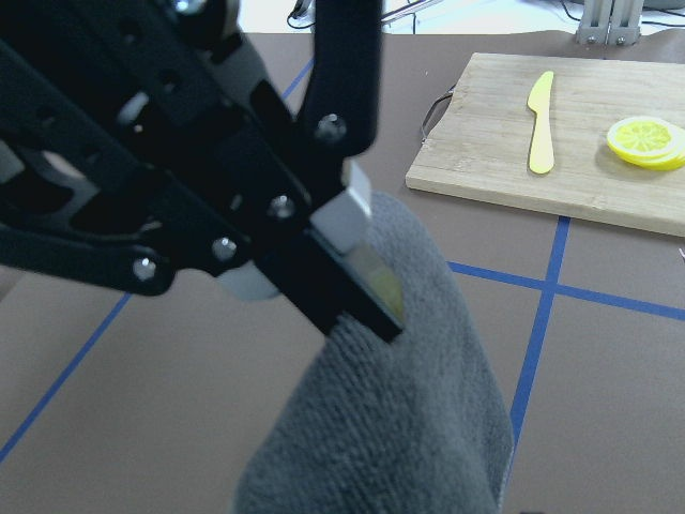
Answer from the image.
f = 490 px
Question: I'm checking: the spot at (124, 168) further than 6 cm from the camera? (Y/N)
Answer: Y

Question: What's the camera depth reading for the spot at (200, 399)? No need to be exact.
Answer: Somewhere near 43 cm.

Question: How far is the spot at (448, 278) from where the picture was taken? No need to be exact.
Answer: The camera is 17 cm from the spot at (448, 278).

Question: Estimate the distance that separates the spot at (448, 278) and the spot at (124, 168). No need to be exact.
Answer: Close to 11 cm.

Question: Estimate how far from the lens the spot at (166, 397) is. No need to be exact.
Answer: About 44 cm.

